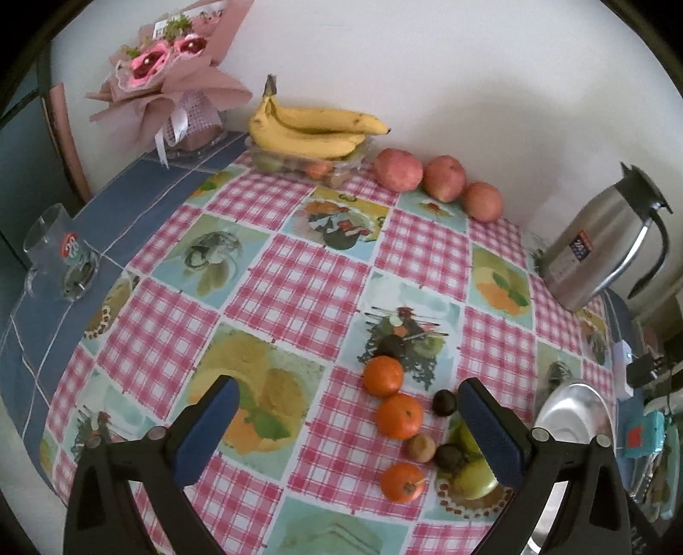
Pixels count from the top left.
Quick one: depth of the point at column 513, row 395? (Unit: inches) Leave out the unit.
9.5

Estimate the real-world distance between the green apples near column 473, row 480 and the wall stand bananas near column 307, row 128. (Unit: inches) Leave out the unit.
18.9

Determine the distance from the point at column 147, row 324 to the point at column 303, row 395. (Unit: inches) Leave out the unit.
7.3

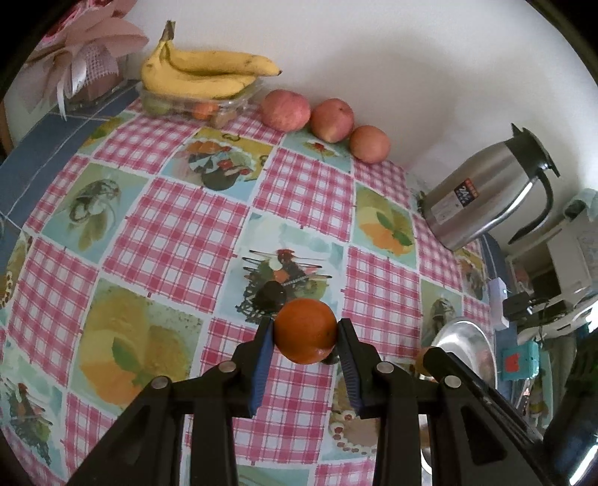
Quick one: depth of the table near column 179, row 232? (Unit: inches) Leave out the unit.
7.9

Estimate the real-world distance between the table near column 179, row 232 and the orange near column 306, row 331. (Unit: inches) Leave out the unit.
6.6

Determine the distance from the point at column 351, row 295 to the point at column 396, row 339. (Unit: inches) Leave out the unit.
3.1

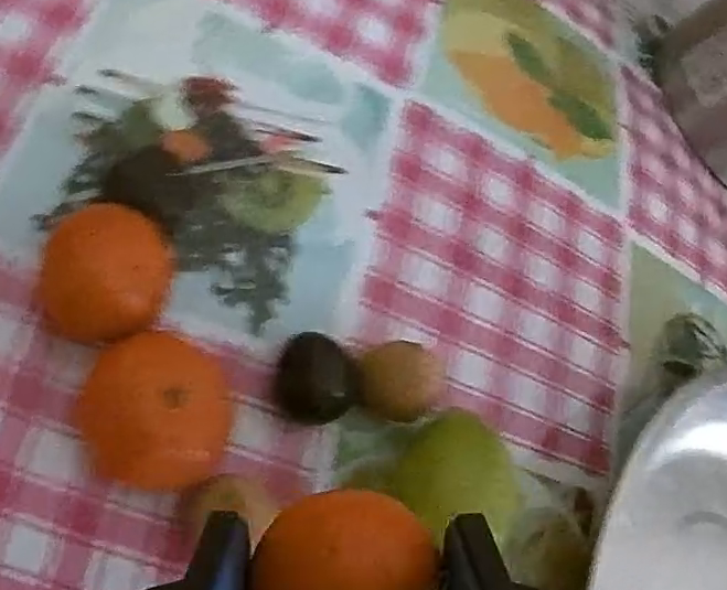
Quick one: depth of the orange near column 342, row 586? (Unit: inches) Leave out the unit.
3.8

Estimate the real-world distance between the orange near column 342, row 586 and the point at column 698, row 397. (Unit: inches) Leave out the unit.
7.8

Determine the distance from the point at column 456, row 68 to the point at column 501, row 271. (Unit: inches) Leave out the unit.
3.7

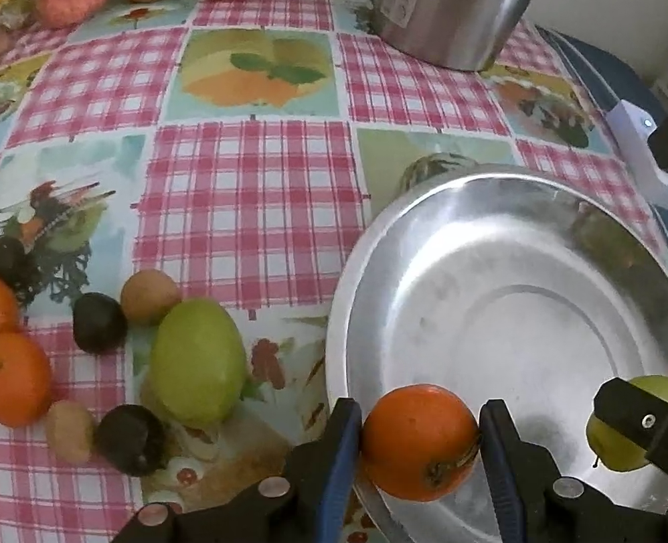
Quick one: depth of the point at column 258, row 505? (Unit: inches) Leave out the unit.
2.7

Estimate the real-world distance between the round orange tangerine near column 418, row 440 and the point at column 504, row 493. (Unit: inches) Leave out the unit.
1.1

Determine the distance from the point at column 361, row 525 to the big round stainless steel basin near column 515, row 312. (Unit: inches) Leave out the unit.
5.3

